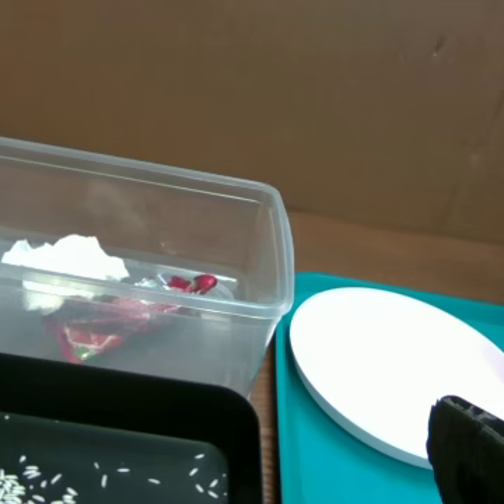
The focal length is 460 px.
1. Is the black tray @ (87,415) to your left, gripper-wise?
Yes
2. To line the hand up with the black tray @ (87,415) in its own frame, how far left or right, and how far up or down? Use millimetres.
To center the black tray @ (87,415) on the tool axis, the gripper moves 77 mm to the left and 137 mm down.
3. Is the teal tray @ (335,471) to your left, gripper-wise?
No
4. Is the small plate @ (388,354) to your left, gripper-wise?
No
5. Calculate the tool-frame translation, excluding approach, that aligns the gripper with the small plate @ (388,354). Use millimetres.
You'd move 144 mm to the right and 169 mm down.
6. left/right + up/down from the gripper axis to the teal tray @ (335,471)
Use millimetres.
Aligning the claw with the teal tray @ (335,471) in the end effector's frame takes 75 mm to the right and 171 mm down.
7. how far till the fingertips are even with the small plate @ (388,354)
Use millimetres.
230 mm or so.
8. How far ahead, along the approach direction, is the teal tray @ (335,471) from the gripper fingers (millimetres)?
About 121 mm.
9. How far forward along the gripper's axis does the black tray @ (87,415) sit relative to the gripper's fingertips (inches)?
It's 5.2 in.
